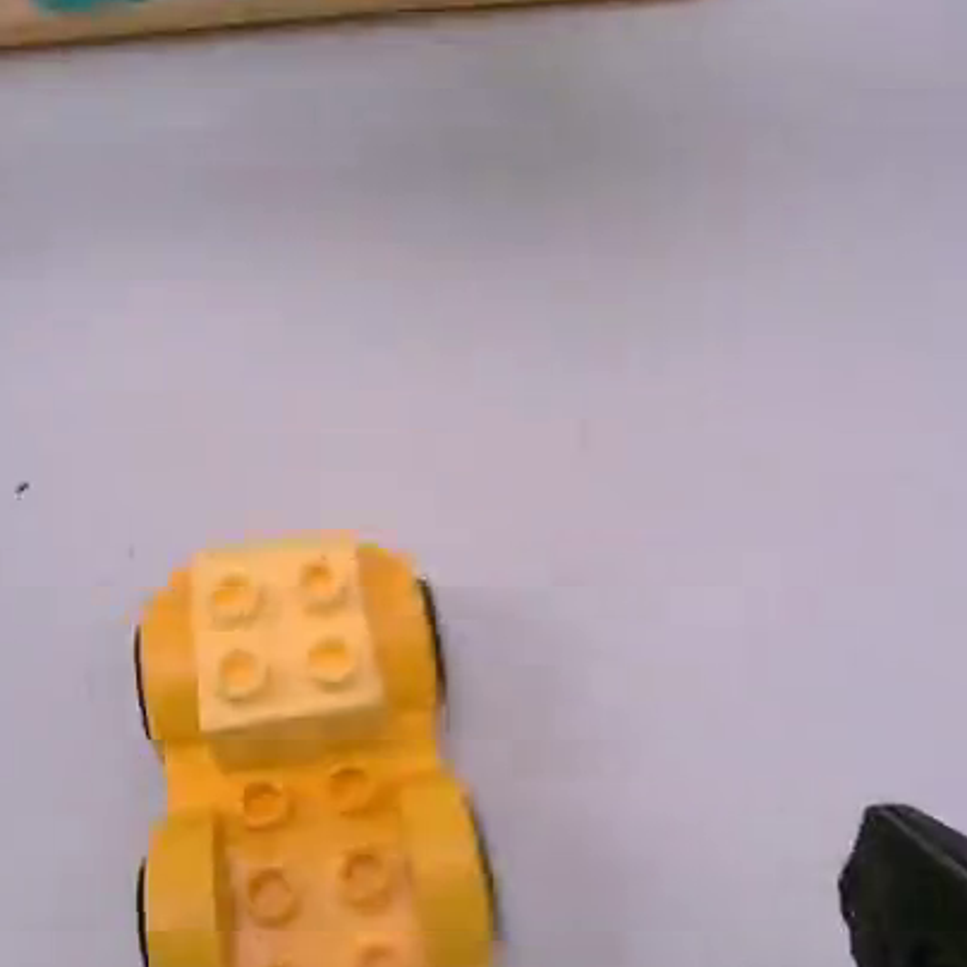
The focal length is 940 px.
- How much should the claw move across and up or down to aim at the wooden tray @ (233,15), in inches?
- 3 inches to the left, then 4 inches up
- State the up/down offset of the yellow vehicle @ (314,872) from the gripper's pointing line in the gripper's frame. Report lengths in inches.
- 2 inches down
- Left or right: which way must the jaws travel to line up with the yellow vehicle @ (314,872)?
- left
